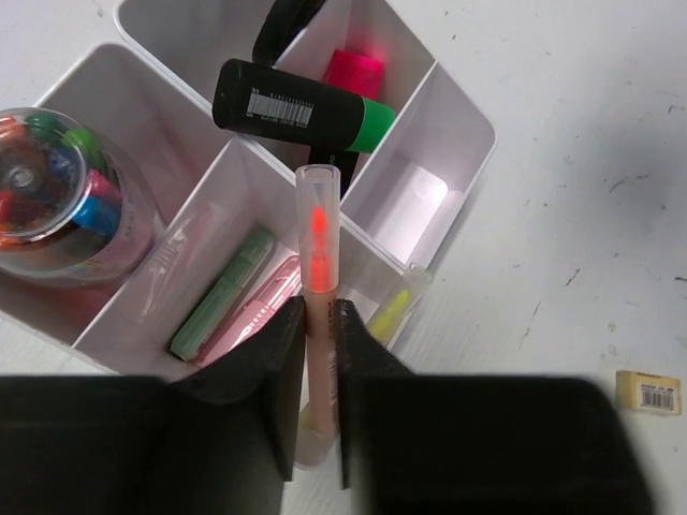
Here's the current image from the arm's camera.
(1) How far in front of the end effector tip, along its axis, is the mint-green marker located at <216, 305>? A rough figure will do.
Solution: Approx. 5 cm.
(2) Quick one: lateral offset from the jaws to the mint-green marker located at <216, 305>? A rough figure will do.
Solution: 6 cm to the left.
